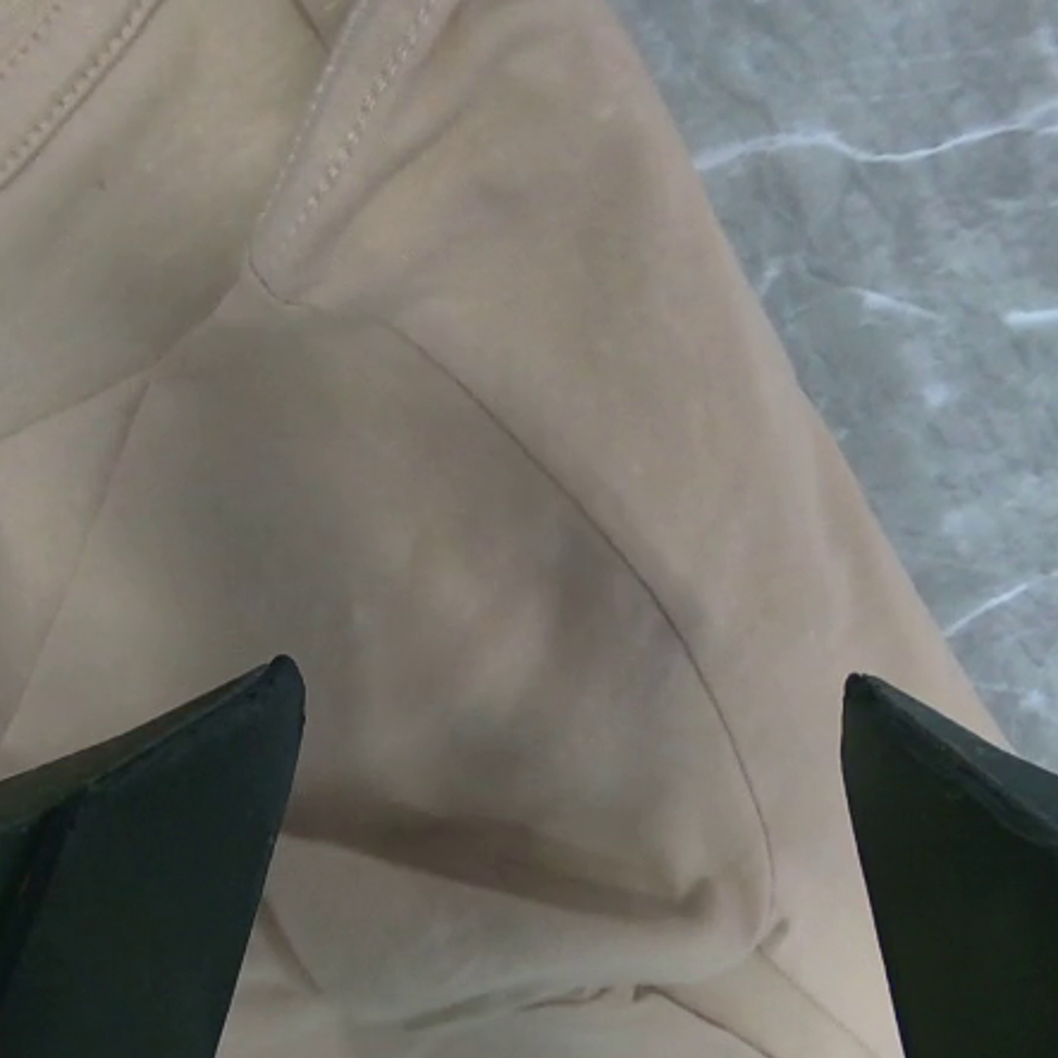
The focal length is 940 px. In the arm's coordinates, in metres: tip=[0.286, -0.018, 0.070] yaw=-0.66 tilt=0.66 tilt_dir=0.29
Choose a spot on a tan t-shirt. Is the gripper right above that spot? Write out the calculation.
Tan t-shirt: at (493, 550)
Going straight down, the gripper lands at: (465, 573)
Error right in the picture ≈ 0.006 m
Error up in the picture ≈ 0.004 m
Picture right, in the arm's axes = (cos(yaw), sin(yaw)) = (cos(-0.66), sin(-0.66)) = (0.790, -0.613)
Picture up, in the arm's axes = (-sin(yaw), cos(yaw)) = (0.613, 0.790)
Move = error right · picture right + error up · picture up = 0.006 · (0.790, -0.613) + 0.004 · (0.613, 0.790) = (0.007, -0.001) m
Goal = tip + move = (0.286, -0.018) + (0.007, -0.001) = (0.293, -0.019) m
Distance to move = √(0.007² + (-0.001)²) = 0.007 m
Lined up (within 0.02 m)? 0.007 < 0.02, so yes
